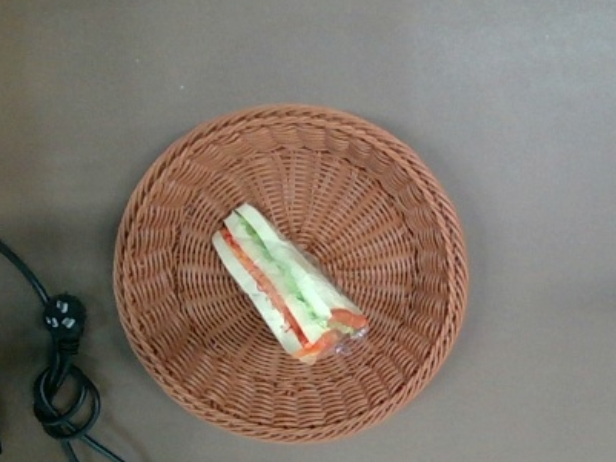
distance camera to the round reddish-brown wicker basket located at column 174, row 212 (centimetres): 52.7
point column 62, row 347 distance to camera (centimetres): 55.7
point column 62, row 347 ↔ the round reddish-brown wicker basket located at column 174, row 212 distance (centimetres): 16.7
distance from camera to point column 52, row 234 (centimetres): 55.7
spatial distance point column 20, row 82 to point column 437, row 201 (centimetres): 36.7
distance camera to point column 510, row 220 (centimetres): 53.6
